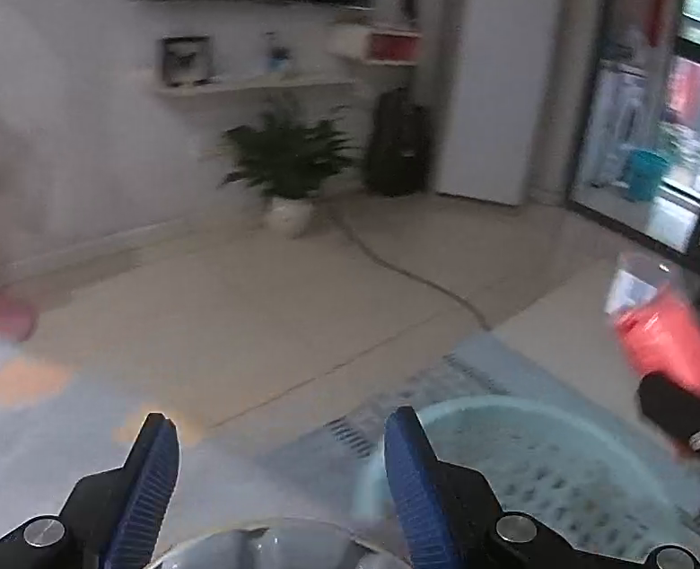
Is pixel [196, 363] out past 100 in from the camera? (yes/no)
No.
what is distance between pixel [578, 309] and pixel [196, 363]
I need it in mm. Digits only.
978
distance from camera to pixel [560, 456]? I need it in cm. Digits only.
46.9
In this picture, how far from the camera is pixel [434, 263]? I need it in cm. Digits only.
215.3
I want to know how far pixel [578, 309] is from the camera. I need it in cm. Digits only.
118.4
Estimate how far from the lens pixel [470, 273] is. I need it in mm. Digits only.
2132
